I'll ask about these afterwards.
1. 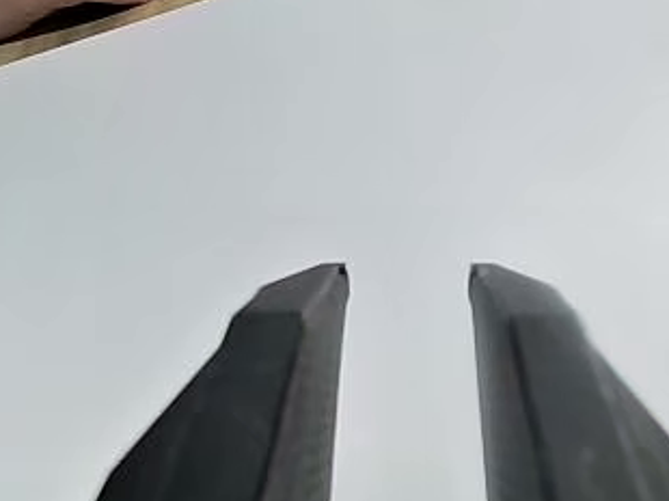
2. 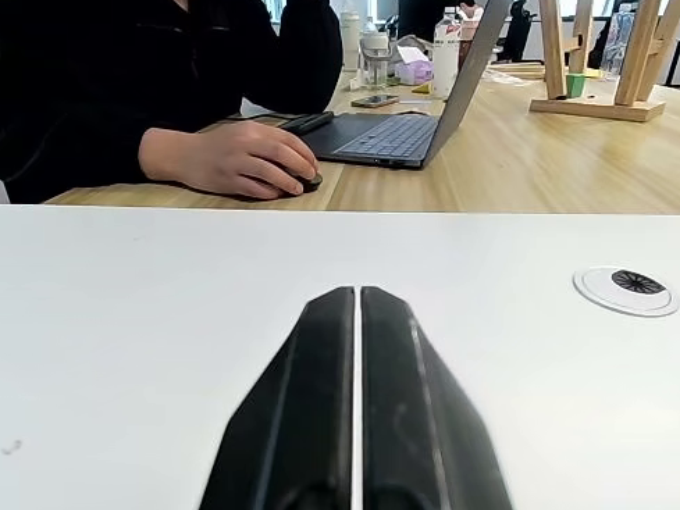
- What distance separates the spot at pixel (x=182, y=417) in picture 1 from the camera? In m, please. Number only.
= 0.067
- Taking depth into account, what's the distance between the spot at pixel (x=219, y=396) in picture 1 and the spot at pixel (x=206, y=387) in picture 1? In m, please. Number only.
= 0.002
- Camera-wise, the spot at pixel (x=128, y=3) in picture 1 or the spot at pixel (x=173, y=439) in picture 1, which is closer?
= spot at pixel (x=173, y=439) in picture 1
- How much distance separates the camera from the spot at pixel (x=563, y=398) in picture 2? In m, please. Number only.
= 0.185
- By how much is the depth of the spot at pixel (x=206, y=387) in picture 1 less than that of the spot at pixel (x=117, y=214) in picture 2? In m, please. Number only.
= 0.297
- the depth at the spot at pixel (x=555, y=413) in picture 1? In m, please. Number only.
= 0.063
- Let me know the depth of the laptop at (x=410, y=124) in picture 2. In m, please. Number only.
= 0.653
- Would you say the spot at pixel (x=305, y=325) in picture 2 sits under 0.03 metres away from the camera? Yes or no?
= no
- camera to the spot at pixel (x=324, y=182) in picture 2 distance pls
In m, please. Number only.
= 0.454
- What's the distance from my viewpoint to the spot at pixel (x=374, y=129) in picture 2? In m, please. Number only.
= 0.633
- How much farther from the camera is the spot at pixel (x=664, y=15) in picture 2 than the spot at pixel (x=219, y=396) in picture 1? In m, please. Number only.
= 0.604
